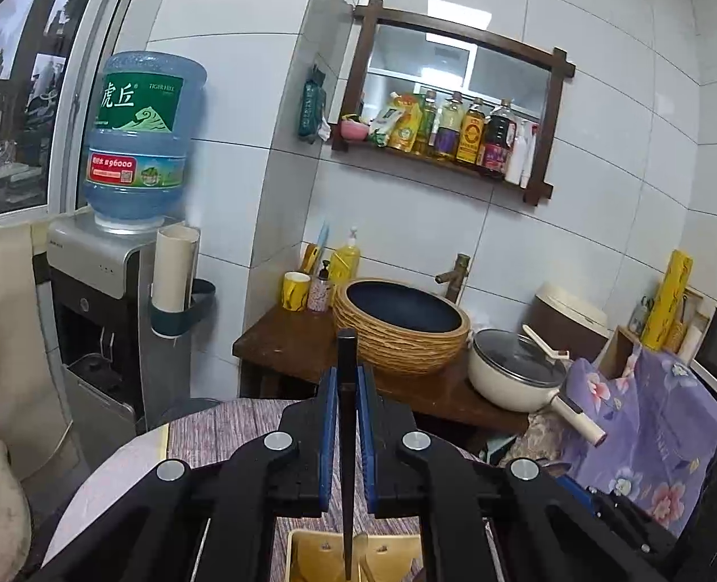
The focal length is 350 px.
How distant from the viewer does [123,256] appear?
0.566m

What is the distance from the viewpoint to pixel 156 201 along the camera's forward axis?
2.191 feet

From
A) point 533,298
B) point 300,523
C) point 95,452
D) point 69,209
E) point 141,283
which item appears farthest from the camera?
point 533,298

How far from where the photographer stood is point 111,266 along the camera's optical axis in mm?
571

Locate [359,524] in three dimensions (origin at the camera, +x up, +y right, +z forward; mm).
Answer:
(-349, 4, 436)

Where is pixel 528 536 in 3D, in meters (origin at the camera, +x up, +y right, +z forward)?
(-0.044, 0.031, 0.046)

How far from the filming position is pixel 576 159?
97.4 cm

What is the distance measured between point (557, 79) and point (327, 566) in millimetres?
1357

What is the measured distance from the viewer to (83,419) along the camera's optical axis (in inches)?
29.67

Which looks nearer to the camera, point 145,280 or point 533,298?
point 145,280

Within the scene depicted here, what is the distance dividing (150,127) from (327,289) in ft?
2.324

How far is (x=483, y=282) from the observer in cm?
115.8

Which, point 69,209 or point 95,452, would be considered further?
point 95,452

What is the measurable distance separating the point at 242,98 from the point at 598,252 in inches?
49.10

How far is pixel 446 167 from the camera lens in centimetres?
98.5

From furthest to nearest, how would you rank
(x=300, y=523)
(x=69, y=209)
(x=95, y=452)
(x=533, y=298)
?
(x=533, y=298), (x=95, y=452), (x=69, y=209), (x=300, y=523)

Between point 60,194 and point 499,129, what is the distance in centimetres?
125.9

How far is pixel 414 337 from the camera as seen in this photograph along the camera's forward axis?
79.0 cm

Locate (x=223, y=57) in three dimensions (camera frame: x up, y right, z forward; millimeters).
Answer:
(589, -335, 682)

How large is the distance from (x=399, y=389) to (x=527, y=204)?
0.747 metres

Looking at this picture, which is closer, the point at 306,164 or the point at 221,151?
the point at 221,151

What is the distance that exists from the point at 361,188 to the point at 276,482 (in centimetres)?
113.4

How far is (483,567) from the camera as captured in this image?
0.041m
